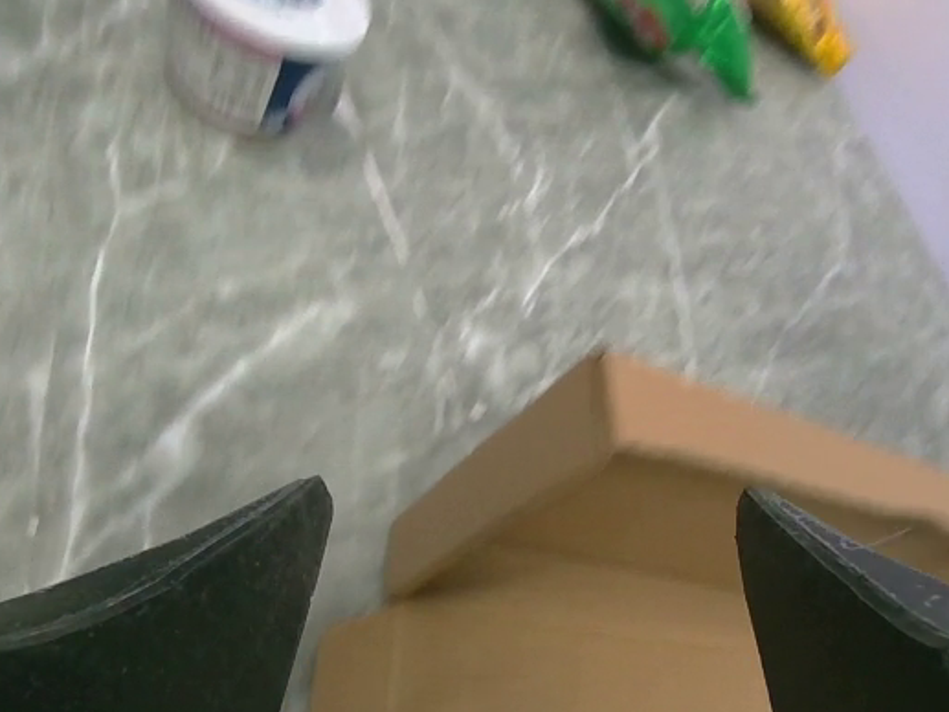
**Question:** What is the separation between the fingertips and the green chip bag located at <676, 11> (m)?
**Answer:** 0.426 metres.

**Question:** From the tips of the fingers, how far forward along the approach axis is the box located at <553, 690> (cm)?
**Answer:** About 1.5 centimetres.

